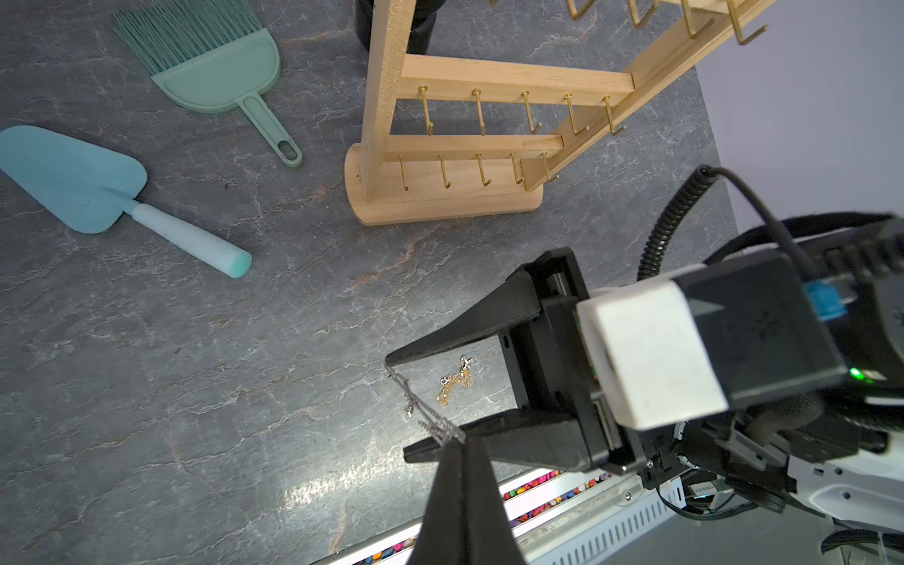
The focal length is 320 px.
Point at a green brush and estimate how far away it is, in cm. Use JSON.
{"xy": [205, 48], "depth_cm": 32.7}
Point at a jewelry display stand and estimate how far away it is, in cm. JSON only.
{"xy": [415, 171], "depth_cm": 37.6}
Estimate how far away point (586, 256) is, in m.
0.46
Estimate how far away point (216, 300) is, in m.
0.31
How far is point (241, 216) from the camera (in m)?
0.32
